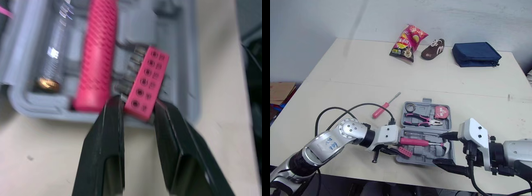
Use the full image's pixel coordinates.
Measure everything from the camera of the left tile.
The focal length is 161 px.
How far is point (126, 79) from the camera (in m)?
0.106
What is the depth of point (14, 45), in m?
0.104
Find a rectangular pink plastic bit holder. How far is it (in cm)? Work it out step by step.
Location: (146, 84)
Edges: (135, 78), (160, 88)
Size in pixels = sqrt((160 - 135)^2 + (88 - 78)^2) = 27 px
Real size ≈ 1.7 cm
Distance from the camera = focal length * real size / size in pixels = 161 * 1.7 / 27 = 10.1 cm
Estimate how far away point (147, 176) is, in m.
0.112
